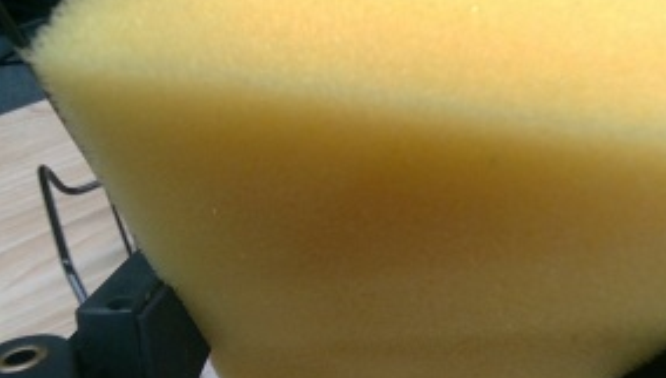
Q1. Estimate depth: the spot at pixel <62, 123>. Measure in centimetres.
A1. The spot at pixel <62, 123> sits 30.6 centimetres from the camera.

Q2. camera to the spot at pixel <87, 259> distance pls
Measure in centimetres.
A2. The spot at pixel <87, 259> lies at roughly 24.0 centimetres from the camera.

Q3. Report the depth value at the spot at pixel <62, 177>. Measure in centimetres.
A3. Along the camera's viewing axis, the spot at pixel <62, 177> is 27.6 centimetres out.

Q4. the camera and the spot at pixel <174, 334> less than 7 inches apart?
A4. Yes

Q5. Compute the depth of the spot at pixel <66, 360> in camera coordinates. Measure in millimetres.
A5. The spot at pixel <66, 360> has a depth from the camera of 63 millimetres.

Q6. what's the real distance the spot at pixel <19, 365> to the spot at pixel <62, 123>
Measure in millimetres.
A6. distance from the spot at pixel <19, 365> to the spot at pixel <62, 123> is roughly 276 millimetres

